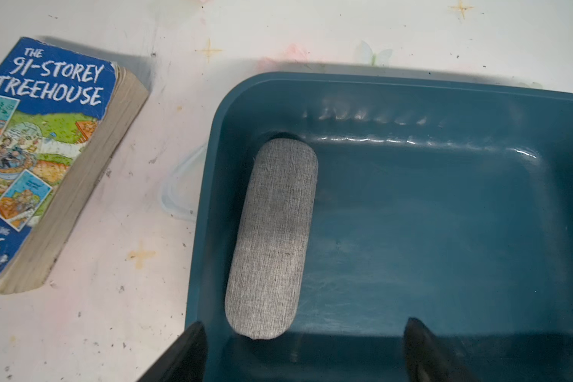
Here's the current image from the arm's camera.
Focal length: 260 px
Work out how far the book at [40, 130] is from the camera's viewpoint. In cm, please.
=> Approximately 23.0 cm.
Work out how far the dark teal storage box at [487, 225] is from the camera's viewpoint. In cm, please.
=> Approximately 25.6 cm.
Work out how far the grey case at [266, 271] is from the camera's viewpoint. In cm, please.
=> Approximately 19.9 cm.
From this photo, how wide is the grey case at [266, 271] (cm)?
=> Approximately 5.7 cm.
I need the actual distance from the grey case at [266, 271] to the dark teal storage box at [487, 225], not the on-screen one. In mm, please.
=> Approximately 221 mm.
